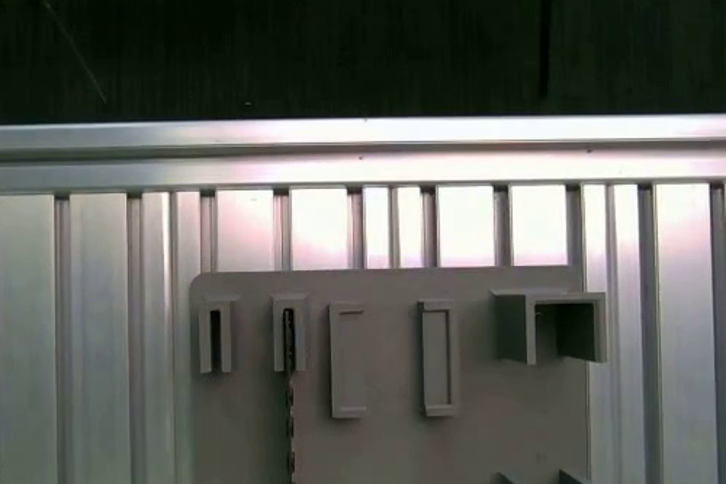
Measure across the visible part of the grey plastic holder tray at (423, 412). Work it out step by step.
Actual size ≈ 20.7 cm
Opposite edges: (195, 451), (587, 444)
Size in pixels = √((587 - 195)² + (451 - 444)²) = 392 px
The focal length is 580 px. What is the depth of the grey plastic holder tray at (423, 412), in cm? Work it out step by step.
Distance = focal length × actual size / size in pixels = 580 × 20.7 / 392 = 30.6 cm
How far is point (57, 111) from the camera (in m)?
1.132
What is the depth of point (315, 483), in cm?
30.0
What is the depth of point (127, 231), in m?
0.309
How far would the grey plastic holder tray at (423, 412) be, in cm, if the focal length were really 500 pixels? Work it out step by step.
Distance = focal length × actual size / size in pixels = 500 × 20.7 / 392 = 26.4 cm
